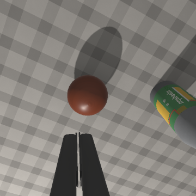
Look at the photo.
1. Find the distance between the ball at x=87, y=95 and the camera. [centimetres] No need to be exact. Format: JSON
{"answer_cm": 23}
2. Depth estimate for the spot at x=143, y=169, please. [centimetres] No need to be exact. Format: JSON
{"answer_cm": 36}
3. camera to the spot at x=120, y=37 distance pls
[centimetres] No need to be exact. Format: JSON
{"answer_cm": 26}
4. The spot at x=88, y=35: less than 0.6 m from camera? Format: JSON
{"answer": true}
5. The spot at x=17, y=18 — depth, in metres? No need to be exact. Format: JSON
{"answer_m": 0.23}
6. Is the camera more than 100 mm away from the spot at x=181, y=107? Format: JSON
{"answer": true}
